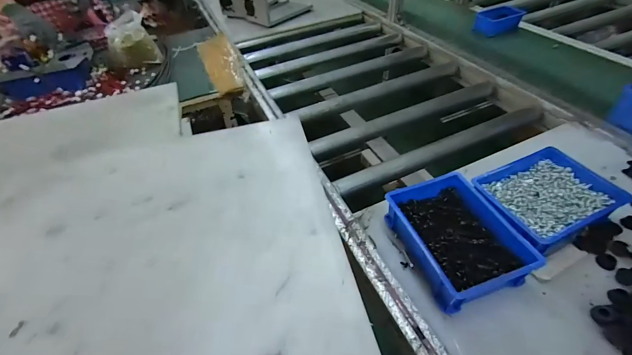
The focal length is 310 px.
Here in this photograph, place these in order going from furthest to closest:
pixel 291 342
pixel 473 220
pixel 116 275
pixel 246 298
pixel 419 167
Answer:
pixel 419 167 > pixel 473 220 > pixel 116 275 > pixel 246 298 > pixel 291 342

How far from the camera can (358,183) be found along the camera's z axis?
25.58 inches

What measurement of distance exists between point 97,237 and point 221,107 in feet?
2.094

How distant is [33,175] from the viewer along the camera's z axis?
608 millimetres

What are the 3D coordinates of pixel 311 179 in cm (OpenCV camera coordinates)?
(-0.8, 0.4, 51.4)

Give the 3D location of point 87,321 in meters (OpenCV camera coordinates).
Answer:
(-0.284, 0.179, 0.379)

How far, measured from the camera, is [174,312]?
38.3 cm

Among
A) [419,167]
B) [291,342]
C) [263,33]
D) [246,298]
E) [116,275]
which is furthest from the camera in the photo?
[263,33]

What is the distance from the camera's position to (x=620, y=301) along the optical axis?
422 millimetres

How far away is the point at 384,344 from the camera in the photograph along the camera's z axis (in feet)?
1.390

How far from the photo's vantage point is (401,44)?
1.165 m

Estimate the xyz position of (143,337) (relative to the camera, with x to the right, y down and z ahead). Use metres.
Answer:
(-0.205, 0.190, 0.363)

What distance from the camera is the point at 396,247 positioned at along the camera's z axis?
514mm

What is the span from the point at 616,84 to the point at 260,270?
0.984 m

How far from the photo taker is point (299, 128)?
625 mm

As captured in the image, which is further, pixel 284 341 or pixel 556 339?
pixel 556 339

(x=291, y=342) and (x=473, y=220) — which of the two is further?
(x=473, y=220)

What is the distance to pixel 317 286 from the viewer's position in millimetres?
383

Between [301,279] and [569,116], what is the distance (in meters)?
0.730

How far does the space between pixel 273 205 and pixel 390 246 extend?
20.9cm

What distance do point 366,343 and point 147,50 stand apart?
1.198 m

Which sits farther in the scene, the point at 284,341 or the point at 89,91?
the point at 89,91

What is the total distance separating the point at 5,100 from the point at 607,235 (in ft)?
5.239
